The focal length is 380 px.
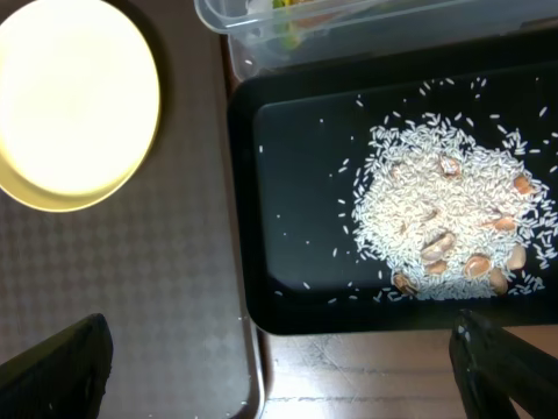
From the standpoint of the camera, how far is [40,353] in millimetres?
71

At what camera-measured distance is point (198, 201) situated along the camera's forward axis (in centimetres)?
31.7

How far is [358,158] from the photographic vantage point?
293mm

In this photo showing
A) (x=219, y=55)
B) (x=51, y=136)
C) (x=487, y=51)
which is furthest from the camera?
(x=51, y=136)

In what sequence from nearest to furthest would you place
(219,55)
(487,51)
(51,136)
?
(487,51)
(219,55)
(51,136)

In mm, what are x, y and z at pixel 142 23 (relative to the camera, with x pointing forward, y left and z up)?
(323, 118, 161)

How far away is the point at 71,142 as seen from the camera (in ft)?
1.092

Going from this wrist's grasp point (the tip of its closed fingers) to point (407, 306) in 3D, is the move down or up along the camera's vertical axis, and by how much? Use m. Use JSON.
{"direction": "down", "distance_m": 0.039}

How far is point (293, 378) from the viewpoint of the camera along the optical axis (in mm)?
307

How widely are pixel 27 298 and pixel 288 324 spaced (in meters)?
0.251

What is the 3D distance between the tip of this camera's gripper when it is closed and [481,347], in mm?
48

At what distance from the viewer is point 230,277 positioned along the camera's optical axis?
0.313m

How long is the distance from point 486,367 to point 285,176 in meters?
0.235

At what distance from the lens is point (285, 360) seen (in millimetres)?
308

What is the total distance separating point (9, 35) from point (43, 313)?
0.834ft

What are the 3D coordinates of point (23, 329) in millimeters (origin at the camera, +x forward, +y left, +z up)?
(348, 239, -113)

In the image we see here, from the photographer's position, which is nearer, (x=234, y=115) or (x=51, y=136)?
(x=234, y=115)

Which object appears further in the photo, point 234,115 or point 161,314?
point 161,314

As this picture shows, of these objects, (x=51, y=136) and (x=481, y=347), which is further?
(x=51, y=136)

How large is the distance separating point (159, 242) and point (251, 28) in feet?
0.630

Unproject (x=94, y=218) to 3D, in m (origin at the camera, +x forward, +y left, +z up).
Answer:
(0.334, 0.165, -0.008)

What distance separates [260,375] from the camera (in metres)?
0.309

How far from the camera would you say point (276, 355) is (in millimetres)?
309

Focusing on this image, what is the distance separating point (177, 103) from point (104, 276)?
0.166 meters

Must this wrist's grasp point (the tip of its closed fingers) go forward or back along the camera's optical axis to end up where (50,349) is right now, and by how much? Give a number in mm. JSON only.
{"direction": "back", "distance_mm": 22}

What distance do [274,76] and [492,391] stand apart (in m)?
0.241

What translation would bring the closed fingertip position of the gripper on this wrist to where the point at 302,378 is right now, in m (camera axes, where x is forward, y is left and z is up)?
(0.211, -0.021, -0.103)
